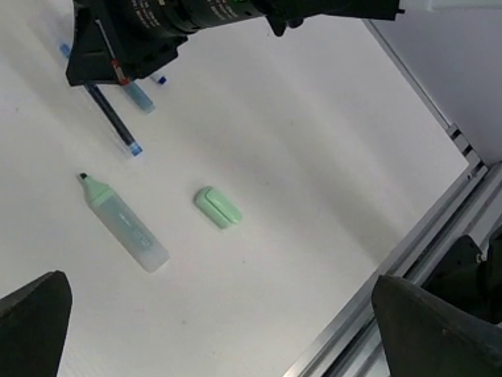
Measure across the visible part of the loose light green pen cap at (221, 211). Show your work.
Physical size ~ 4.6 cm
Endpoints: (199, 190), (234, 224)
Size in the image = sqrt((234 - 199)**2 + (224 - 190)**2) = 49 px
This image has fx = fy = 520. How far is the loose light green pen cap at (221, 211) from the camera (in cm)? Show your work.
Depth = focal length * physical size / size in the image = 520 * 4.6 / 49 = 48.8 cm
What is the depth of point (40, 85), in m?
0.452
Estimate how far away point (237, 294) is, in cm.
47.6
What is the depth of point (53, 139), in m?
0.441
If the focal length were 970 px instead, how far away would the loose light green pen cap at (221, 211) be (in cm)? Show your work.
Depth = focal length * physical size / size in the image = 970 * 4.6 / 49 = 91.1 cm
